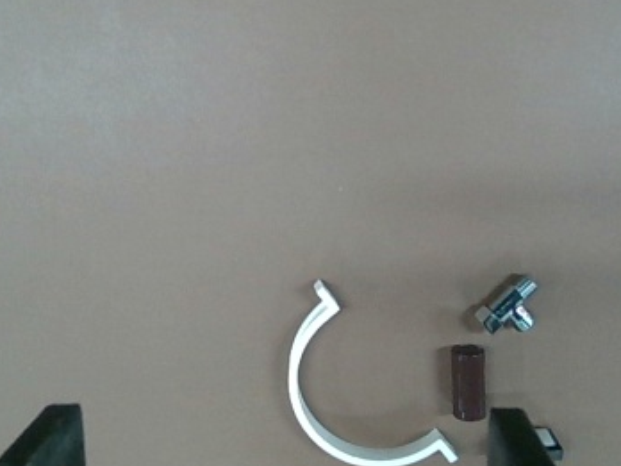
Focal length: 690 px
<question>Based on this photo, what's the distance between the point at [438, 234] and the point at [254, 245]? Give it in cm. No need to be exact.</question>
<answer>16 centimeters</answer>
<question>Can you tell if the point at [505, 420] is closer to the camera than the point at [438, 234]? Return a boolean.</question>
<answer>true</answer>
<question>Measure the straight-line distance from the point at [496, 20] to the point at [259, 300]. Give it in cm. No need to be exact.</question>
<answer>32 centimeters</answer>
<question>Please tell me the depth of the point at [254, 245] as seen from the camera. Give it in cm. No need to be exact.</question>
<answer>61 centimeters</answer>
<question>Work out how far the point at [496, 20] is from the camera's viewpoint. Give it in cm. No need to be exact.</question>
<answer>59 centimeters</answer>
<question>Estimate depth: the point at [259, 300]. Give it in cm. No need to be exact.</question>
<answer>62 centimeters</answer>
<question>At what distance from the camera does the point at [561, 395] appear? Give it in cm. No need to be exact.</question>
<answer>64 centimeters</answer>
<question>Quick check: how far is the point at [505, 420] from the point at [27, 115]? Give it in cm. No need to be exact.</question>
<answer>55 centimeters</answer>
